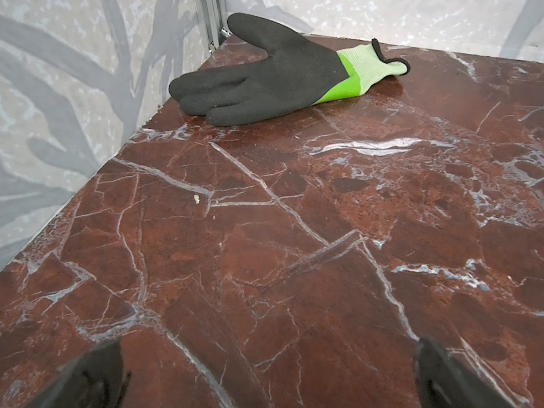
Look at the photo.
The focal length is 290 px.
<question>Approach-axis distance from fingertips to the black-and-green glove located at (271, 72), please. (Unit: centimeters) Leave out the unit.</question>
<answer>26.1</answer>
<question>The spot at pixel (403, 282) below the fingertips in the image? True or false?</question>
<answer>false</answer>
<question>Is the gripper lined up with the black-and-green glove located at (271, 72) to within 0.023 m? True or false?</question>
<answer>false</answer>
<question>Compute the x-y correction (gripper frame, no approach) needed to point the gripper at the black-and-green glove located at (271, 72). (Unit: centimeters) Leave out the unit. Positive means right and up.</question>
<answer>(0.5, 5.1)</answer>
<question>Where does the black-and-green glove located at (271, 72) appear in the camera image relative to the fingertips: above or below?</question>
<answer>above</answer>
